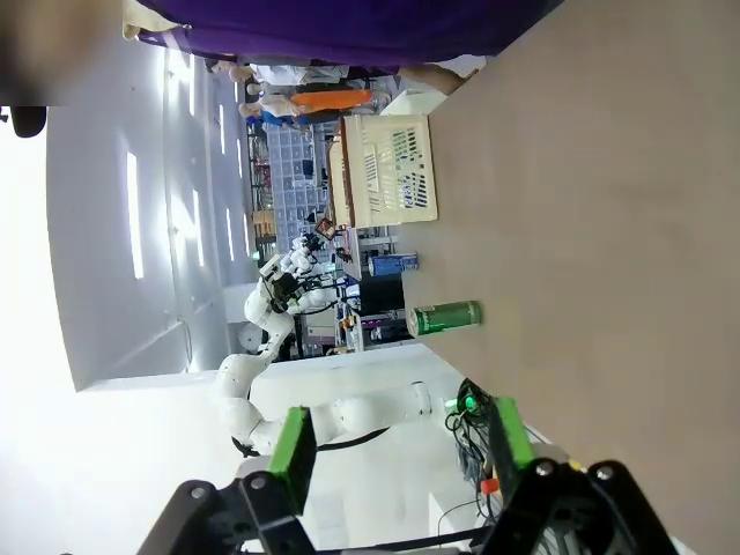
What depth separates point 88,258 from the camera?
6.617 feet

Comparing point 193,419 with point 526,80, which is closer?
point 526,80

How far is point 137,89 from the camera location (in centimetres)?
268.8

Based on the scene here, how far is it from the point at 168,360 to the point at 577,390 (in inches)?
130.50

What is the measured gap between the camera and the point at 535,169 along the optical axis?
1.652ft

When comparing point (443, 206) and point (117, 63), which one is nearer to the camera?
point (443, 206)

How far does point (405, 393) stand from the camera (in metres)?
1.081

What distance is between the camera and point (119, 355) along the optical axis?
2317 mm

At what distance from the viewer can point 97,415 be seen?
1.780 metres

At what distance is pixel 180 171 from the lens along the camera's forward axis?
3860mm

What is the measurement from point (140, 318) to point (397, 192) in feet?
8.268

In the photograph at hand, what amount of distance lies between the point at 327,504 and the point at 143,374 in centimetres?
158.2

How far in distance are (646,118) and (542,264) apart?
0.850 ft

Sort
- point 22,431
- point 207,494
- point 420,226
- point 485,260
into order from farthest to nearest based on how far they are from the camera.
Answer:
point 22,431, point 420,226, point 485,260, point 207,494

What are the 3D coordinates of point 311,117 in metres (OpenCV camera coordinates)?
(-0.478, -1.614, 3.691)

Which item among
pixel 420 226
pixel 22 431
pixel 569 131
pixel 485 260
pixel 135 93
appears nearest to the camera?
pixel 569 131

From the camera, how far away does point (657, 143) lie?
0.295 metres

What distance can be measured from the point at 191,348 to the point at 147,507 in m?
2.097

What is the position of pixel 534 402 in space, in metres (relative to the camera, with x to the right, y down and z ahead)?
(0.259, 0.169, 0.585)

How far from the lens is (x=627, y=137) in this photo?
0.331m

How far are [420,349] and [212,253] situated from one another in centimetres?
360.9

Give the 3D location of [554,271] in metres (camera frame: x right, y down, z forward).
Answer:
(0.245, -0.025, 0.502)

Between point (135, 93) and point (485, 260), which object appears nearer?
point (485, 260)
